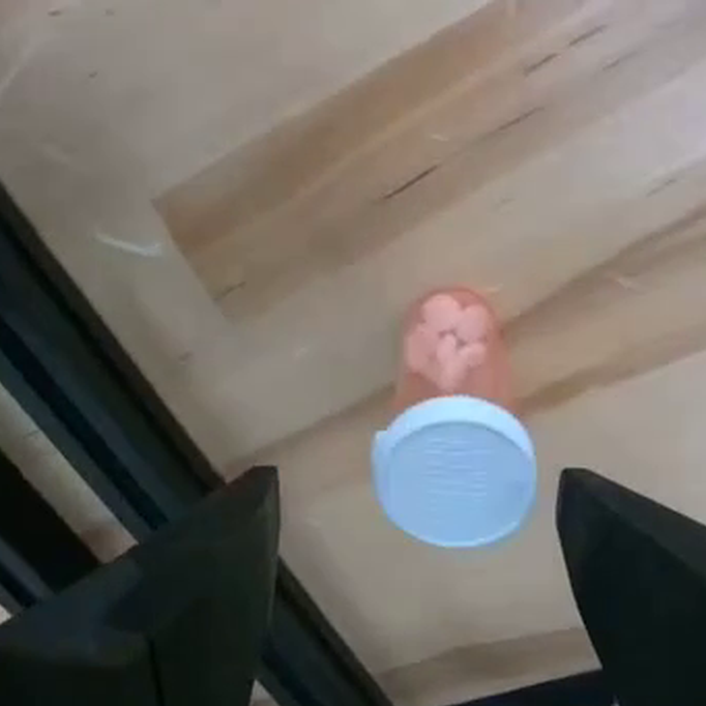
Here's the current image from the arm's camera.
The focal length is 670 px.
The white cap seen at (452, 452) lies ahead of the gripper tips, along the gripper axis, by 0.008 m.
To center the white cap seen at (452, 452) on the tool axis, the gripper moves 0.006 m to the right and 0.004 m up.
